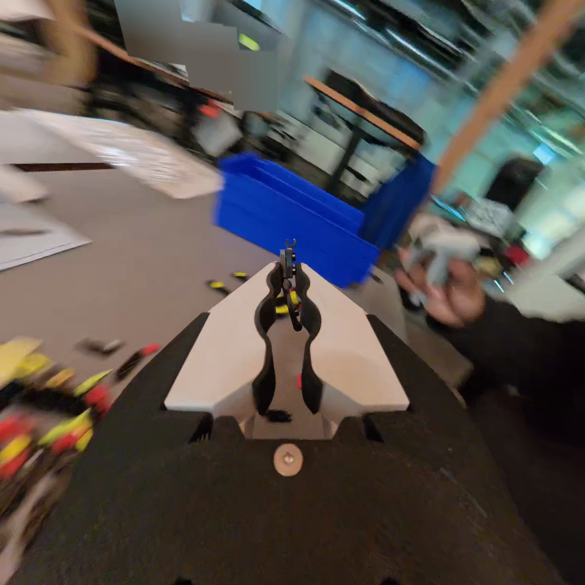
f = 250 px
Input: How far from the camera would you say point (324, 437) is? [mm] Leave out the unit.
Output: 226
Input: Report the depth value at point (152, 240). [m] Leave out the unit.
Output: 0.320
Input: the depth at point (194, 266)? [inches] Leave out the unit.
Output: 12.6
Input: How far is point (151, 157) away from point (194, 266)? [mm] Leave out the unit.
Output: 357
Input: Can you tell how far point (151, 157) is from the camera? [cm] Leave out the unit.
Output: 51.3
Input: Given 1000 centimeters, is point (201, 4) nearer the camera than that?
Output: Yes
